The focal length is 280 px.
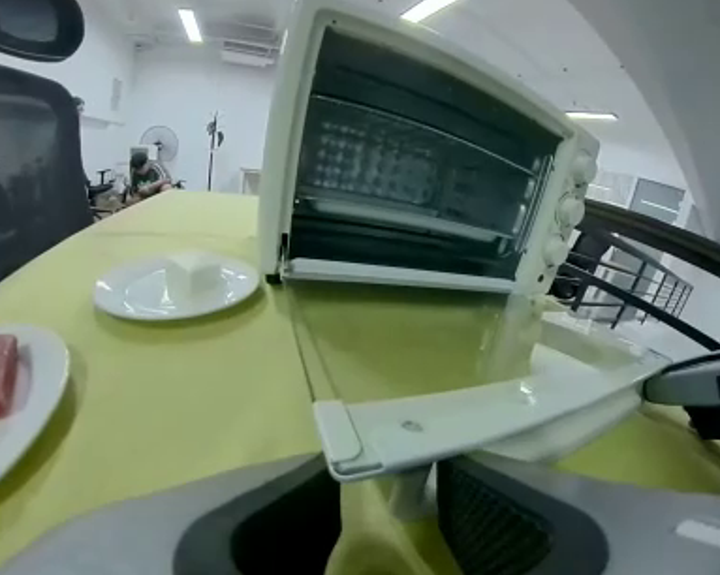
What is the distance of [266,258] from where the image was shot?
0.863 feet

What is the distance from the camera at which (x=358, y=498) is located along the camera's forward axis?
11.4 cm

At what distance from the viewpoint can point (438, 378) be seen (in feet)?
0.638

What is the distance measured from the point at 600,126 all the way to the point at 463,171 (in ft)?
19.420

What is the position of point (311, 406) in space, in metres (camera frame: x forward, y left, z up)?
(0.153, 0.029, -0.068)

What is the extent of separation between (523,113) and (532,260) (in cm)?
19.8

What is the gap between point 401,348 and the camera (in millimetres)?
225

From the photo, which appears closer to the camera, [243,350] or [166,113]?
[243,350]

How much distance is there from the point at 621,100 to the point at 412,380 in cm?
546.9

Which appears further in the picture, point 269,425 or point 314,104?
point 314,104

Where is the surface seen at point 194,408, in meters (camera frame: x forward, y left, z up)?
(0.137, 0.091, -0.064)

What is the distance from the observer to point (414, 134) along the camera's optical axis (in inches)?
11.49

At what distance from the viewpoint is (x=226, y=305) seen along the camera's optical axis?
0.228m

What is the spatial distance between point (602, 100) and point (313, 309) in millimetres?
5530

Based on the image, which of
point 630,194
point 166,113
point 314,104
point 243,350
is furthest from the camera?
point 166,113

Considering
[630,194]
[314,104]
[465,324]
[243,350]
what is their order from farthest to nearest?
[630,194] > [465,324] > [314,104] > [243,350]

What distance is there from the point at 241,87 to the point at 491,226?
234.85 inches

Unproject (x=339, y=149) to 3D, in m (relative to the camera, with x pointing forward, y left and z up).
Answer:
(0.280, 0.023, 0.142)

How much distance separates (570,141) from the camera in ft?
0.983

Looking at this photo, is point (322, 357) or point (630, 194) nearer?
point (322, 357)

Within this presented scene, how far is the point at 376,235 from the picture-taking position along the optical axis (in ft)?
1.090

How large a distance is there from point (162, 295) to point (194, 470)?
175 millimetres

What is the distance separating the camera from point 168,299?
22.3 cm
